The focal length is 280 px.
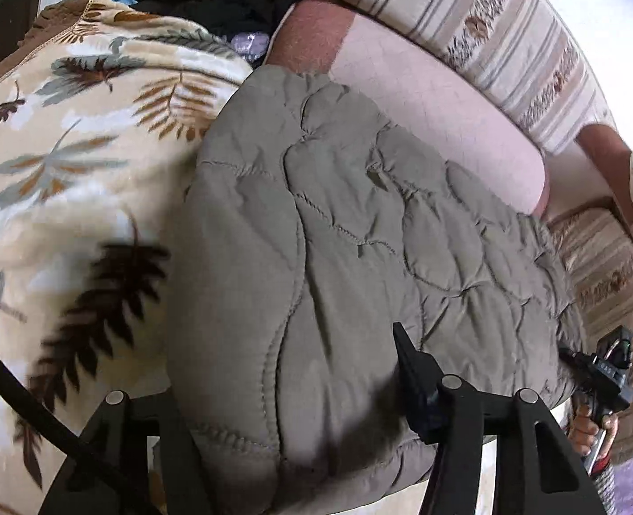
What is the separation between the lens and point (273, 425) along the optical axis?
6.7 centimetres

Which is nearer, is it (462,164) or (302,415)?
(302,415)

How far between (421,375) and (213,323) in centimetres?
6.8

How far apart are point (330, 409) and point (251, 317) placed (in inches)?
1.55

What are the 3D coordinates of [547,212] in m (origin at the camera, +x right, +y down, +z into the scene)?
(0.710, -0.139, 0.614)

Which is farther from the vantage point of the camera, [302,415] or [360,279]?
[360,279]

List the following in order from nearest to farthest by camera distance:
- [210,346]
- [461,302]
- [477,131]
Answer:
[210,346], [461,302], [477,131]

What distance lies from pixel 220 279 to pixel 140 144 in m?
0.239

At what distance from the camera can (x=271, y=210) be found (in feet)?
0.375

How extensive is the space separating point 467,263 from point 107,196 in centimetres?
29.2

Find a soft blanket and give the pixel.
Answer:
(70, 147)

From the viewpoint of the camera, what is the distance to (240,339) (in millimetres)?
80

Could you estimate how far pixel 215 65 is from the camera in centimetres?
30.8

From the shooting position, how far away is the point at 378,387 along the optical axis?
0.087m

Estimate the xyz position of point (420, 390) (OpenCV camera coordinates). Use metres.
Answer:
(0.031, 0.040, 0.072)

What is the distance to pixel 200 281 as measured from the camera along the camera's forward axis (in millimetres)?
87

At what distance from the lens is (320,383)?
0.081m

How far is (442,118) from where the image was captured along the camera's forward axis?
42.0 cm
